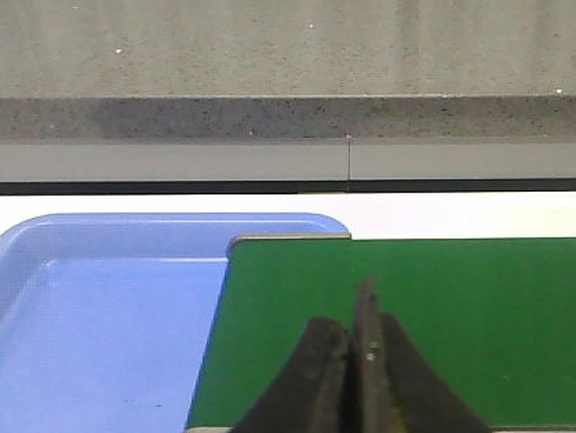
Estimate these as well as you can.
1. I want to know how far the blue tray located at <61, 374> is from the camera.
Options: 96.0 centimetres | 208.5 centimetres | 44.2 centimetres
44.2 centimetres
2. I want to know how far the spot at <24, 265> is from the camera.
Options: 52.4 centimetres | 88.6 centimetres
52.4 centimetres
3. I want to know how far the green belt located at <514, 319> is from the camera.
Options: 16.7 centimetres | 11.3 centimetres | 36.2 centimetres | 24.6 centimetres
36.2 centimetres
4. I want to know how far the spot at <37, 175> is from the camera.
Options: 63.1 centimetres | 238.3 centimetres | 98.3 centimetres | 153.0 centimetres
63.1 centimetres
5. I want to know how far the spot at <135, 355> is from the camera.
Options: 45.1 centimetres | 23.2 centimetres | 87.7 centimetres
45.1 centimetres
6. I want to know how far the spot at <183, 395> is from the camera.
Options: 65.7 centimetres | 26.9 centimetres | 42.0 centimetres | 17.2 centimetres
42.0 centimetres
